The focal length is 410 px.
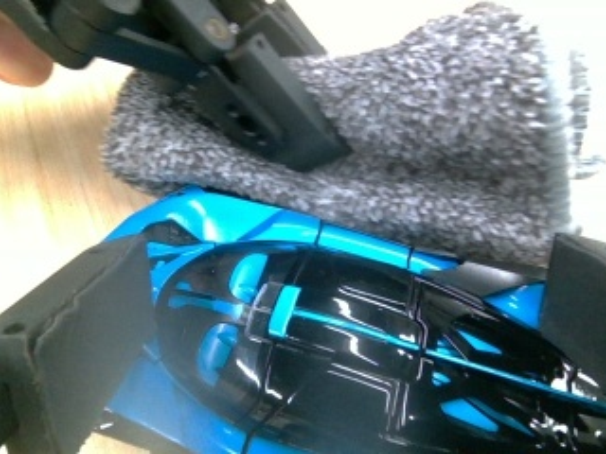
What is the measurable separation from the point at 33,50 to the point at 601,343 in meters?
0.129

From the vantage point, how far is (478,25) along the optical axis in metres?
0.093

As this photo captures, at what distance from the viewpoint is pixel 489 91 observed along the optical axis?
0.088 metres

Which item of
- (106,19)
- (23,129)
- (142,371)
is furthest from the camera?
(23,129)

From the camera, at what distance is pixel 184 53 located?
8.7 cm

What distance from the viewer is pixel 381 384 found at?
0.079m

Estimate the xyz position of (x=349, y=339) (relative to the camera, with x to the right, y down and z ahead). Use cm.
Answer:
(0.9, 2.2, 8.2)

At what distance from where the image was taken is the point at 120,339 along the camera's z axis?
0.072m

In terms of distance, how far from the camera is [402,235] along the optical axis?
10.9cm

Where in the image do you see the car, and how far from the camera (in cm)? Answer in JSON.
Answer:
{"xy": [334, 313], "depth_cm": 8.5}

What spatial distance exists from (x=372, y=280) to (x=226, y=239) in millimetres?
40

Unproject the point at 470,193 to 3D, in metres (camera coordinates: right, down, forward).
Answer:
(0.042, -0.008, 0.102)

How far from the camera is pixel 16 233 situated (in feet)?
0.451

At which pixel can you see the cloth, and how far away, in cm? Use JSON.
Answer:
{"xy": [438, 171], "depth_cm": 10.1}

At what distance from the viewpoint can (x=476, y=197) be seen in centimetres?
10.2

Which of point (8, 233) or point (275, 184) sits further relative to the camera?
point (8, 233)

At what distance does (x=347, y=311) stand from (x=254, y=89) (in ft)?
0.185

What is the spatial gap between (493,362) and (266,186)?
0.070 meters

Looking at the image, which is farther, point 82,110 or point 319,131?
point 82,110
